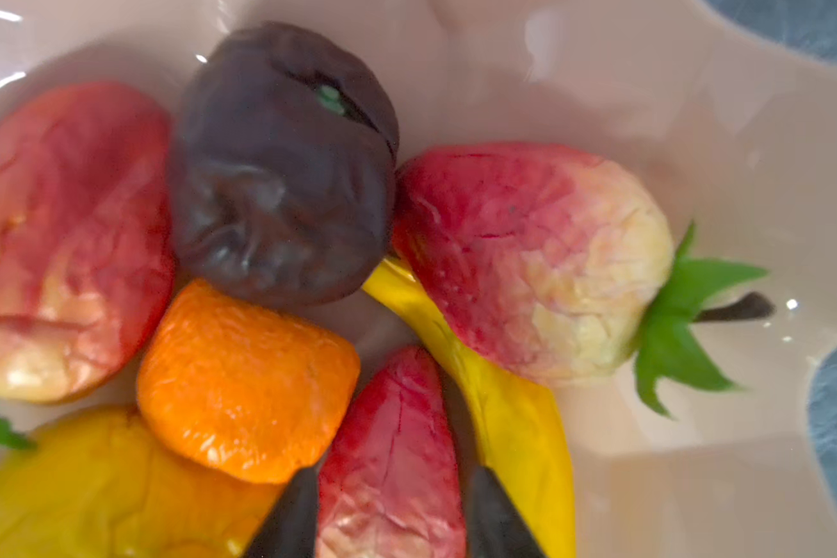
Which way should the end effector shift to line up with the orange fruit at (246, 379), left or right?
Left, that's it.
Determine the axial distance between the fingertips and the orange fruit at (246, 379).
About 16mm, forward only.
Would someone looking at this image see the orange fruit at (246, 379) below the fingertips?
No.
